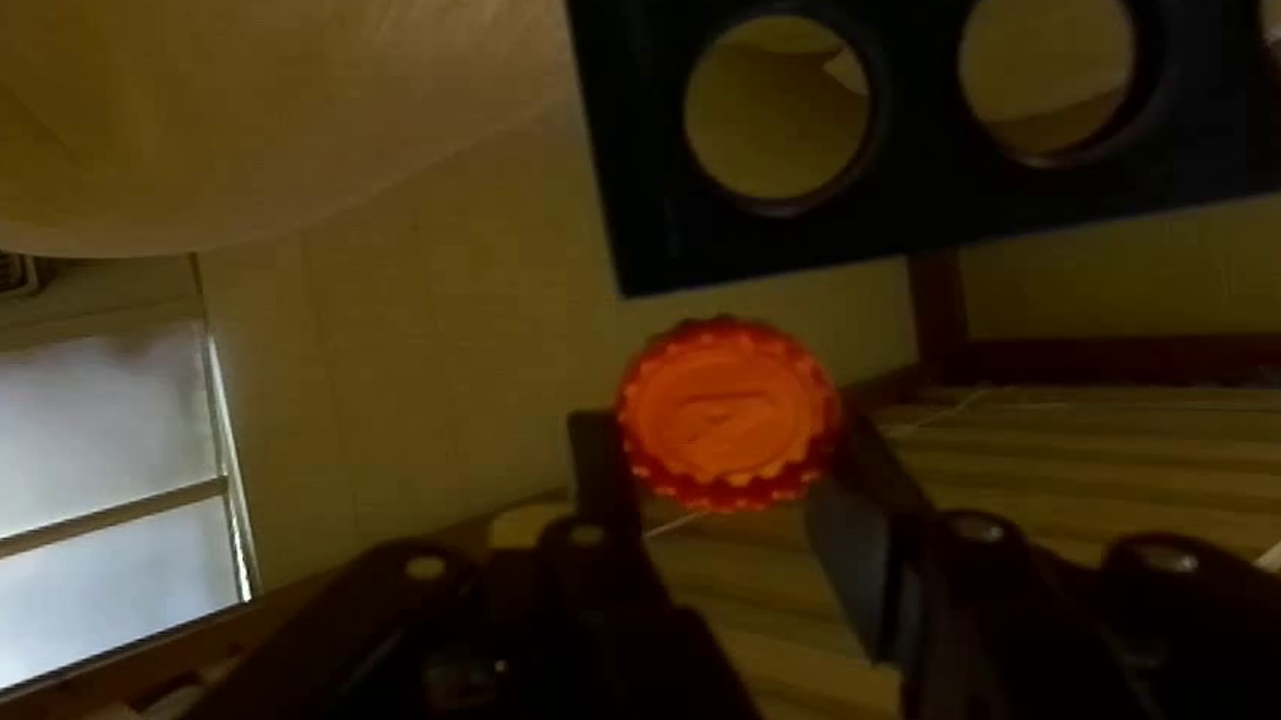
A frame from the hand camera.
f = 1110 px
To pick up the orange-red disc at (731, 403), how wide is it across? The width of the orange-red disc at (731, 403) is 0.032 meters.
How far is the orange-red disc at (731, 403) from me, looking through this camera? The depth of the orange-red disc at (731, 403) is 0.150 meters.
